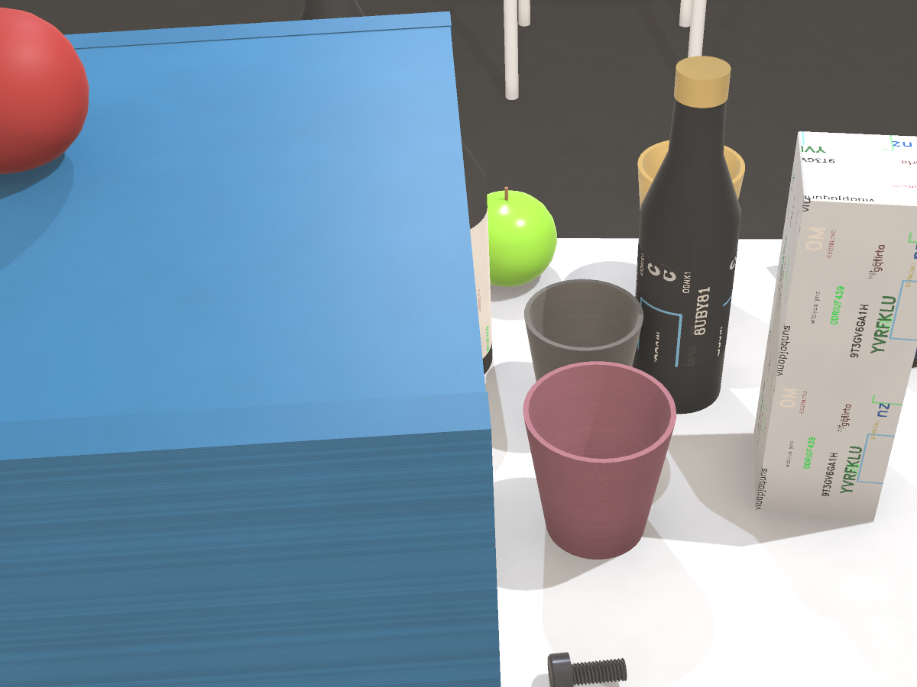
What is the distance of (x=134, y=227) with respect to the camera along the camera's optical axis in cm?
41.3

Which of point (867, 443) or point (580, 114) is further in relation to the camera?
point (580, 114)

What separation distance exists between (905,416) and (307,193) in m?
0.499

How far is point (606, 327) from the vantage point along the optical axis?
778mm

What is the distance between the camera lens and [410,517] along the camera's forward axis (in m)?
0.344

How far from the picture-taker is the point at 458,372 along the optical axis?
345mm

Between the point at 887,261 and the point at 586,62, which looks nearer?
the point at 887,261

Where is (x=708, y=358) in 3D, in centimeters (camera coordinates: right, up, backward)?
(15.9, -0.9, -76.2)

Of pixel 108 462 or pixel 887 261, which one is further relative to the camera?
pixel 887 261

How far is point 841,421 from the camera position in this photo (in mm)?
663

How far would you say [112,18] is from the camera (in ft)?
9.896

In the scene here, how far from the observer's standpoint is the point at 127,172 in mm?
444

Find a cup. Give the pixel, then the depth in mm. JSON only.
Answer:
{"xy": [597, 427], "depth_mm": 711}

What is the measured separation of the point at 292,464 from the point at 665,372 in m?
0.473

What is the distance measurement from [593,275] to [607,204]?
52.99 inches

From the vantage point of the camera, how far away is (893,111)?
96.93 inches

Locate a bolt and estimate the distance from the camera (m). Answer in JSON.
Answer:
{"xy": [583, 671], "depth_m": 0.613}

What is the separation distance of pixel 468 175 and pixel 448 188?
12.32 inches

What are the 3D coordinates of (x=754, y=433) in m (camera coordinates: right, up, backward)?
(0.188, -0.057, -0.762)
